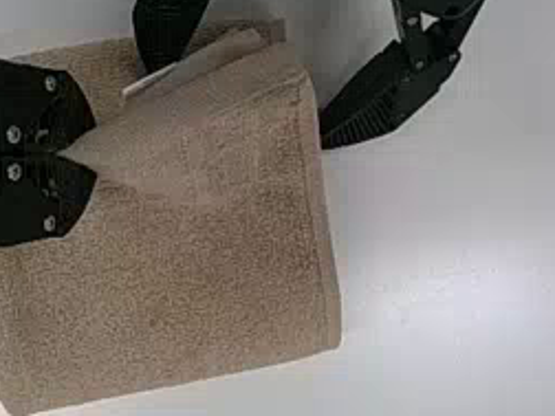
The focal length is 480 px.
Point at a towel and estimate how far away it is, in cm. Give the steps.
Position in the image: (170, 274)
Edge pixels: (111, 39), (166, 385)
Span in pixels = √((166 − 111)² + (385 − 39)²) = 350 px
Real span ≈ 18.9 cm
Distance from the camera = focal length × real span / span in pixels = 480 × 18.9 / 350 = 25.9 cm
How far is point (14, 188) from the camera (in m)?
0.160
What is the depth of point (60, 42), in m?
0.260
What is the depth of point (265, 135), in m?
0.226
